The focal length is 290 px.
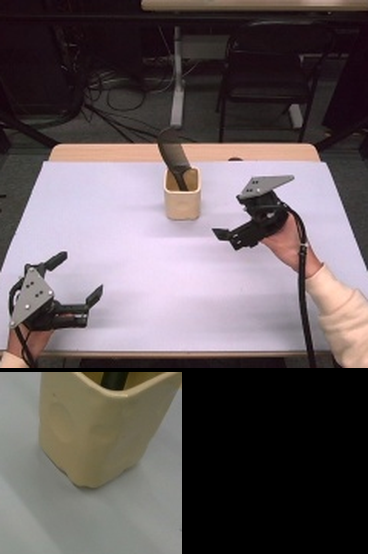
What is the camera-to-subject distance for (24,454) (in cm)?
27.8

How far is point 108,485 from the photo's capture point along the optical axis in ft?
0.90

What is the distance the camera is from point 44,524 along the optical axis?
0.24 m

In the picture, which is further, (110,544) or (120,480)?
(120,480)

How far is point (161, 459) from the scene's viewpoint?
304 millimetres

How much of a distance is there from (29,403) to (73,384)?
147 mm

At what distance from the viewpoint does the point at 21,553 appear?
217 mm

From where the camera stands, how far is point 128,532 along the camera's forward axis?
0.25 meters

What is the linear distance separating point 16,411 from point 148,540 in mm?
187

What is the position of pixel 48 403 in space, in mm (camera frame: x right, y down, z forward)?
(-33, -47, 226)

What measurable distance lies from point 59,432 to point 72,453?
2.0 cm

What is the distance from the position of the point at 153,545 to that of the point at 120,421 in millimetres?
108

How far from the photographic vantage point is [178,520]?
0.26 metres

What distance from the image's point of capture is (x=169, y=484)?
0.29 metres

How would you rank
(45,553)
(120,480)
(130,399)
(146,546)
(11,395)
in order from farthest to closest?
(11,395)
(120,480)
(146,546)
(45,553)
(130,399)

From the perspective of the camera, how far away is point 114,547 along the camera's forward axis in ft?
0.77

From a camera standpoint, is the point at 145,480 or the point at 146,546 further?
the point at 145,480

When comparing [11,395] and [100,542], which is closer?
[100,542]

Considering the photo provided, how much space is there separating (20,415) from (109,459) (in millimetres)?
130

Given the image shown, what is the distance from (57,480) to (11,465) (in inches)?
1.83

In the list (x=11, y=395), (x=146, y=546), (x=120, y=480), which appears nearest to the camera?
(x=146, y=546)

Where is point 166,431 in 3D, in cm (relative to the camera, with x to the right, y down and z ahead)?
(7.6, -3.3, 33.0)

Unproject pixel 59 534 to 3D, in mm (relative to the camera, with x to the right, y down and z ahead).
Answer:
(-26, 58, 233)
